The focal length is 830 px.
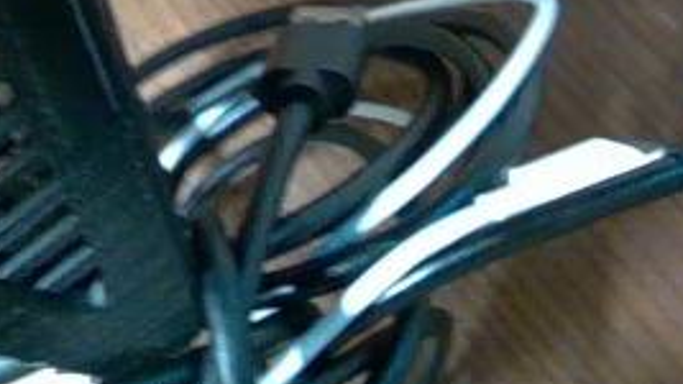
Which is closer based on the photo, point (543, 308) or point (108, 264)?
point (108, 264)

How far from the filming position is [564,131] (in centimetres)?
18.9

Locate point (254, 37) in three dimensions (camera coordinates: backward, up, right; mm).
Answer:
(-202, 37, -22)

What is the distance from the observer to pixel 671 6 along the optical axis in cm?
19.1

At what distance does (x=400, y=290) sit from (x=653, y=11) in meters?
0.110

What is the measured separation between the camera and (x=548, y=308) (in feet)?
0.598

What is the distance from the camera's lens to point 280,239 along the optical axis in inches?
4.42

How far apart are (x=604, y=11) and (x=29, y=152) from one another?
0.496 ft

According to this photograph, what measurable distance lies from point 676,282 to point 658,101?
3.8 cm

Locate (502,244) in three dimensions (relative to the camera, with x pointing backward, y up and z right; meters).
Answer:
(-0.110, -0.007, 0.019)

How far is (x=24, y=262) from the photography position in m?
0.080

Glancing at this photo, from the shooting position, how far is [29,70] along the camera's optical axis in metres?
0.063

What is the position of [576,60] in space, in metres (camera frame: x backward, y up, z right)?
(-0.191, 0.028, 0.049)

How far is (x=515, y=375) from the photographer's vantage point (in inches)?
7.11

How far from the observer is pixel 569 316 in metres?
0.181

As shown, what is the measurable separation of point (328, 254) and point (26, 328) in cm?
4.2

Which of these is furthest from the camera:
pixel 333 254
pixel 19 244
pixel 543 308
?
pixel 543 308

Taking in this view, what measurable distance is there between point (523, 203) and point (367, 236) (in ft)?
0.065

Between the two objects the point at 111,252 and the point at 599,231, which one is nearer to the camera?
the point at 111,252

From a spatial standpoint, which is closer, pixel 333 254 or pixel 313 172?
pixel 333 254

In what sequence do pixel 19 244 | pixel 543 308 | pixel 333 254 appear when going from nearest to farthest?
pixel 19 244, pixel 333 254, pixel 543 308

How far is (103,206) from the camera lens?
79 mm
